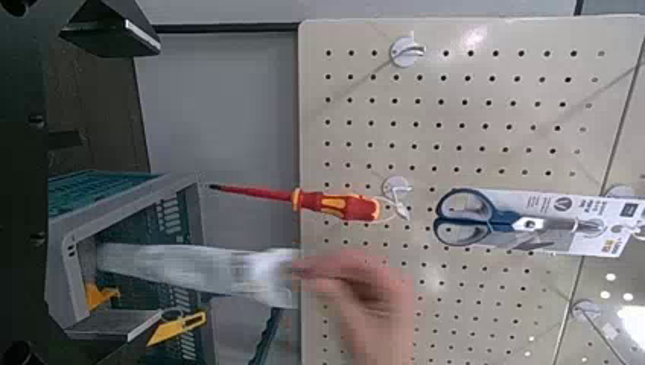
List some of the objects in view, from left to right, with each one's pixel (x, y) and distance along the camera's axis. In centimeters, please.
1. gray plastic crate: [166, 221]; 42.3 cm
2. red screwdriver: [346, 207]; 37.8 cm
3. white hook: [394, 187]; 44.9 cm
4. white hook: [405, 52]; 40.4 cm
5. white pegboard: [441, 105]; 41.8 cm
6. blue scissors: [466, 216]; 36.0 cm

